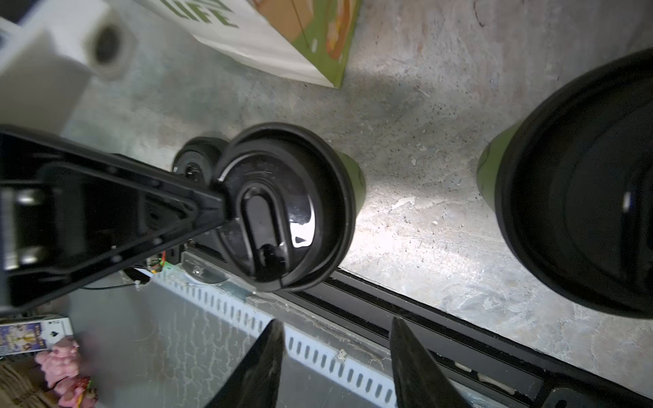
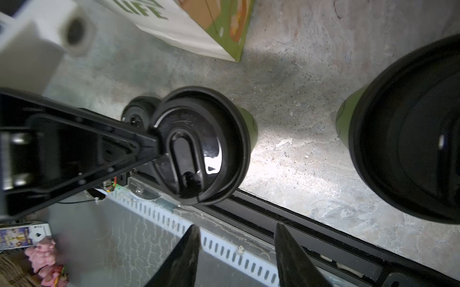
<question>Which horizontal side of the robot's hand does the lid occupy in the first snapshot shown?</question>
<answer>right</answer>
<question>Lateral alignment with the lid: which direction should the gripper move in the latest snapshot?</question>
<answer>right</answer>
